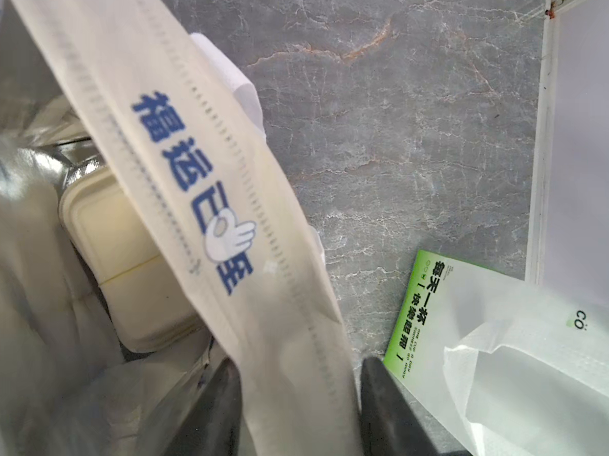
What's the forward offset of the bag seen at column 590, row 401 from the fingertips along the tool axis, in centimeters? 5.9
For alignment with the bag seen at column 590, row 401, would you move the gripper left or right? right
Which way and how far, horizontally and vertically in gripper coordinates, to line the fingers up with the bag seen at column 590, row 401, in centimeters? right: 16.1, then down: 9.7
